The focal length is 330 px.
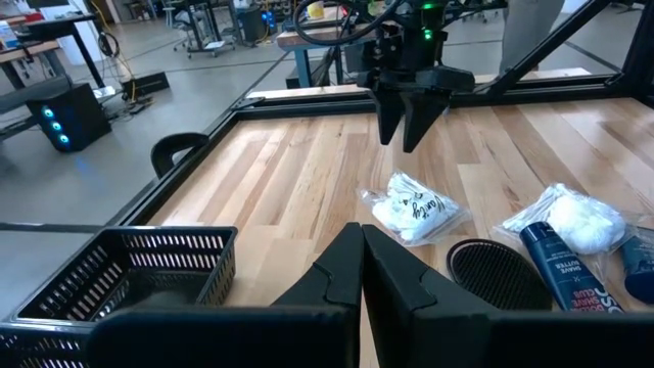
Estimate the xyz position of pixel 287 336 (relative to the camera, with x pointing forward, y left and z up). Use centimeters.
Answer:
(3.5, 0.4, -1.6)

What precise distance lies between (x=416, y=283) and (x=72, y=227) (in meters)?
2.415

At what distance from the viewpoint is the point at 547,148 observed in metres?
0.465

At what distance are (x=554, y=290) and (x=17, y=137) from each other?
4682mm

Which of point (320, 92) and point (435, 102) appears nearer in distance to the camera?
point (435, 102)

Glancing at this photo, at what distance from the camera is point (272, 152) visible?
56.7cm

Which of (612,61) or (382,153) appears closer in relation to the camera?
(382,153)

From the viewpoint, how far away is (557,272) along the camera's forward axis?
0.274m

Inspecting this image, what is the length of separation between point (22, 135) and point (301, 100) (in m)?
4.149

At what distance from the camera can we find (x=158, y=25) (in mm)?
5661

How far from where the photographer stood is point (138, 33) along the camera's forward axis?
17.367ft

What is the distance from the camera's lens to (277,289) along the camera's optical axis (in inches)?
12.65

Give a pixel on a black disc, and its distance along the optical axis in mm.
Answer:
(495,271), 299 mm

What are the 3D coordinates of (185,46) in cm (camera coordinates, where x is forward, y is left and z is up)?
(520.8, 227.5, 222.5)

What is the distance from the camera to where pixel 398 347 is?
6.7 centimetres

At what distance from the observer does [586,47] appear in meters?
3.165

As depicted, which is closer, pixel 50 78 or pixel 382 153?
pixel 382 153

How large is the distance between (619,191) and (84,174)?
3067 mm
